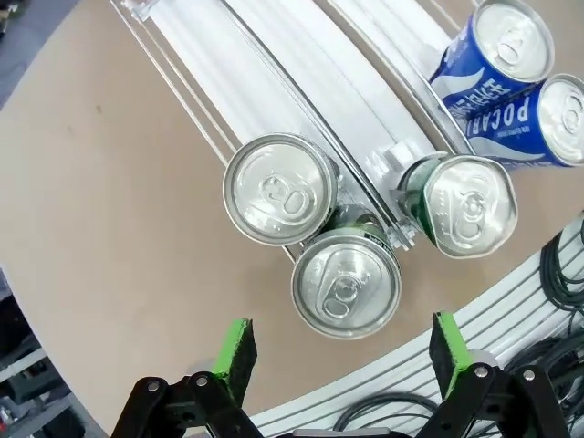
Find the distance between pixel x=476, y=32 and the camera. Looking through the camera, pixel x=476, y=32 is about 13.1 cm away.
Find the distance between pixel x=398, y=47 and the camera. Looking through the camera, pixel x=398, y=47 is about 25.8 cm away.
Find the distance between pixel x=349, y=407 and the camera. Looking through the camera, pixel x=349, y=407 is about 49.2 cm away.
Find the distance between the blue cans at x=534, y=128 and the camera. Looking through the camera, the blue cans at x=534, y=128 is about 13.8 cm away.
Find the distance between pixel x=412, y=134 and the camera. Looking through the camera, pixel x=412, y=134 is about 26.9 cm away.
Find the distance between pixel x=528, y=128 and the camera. Looking through the camera, pixel x=528, y=128 is about 14.5 cm away.
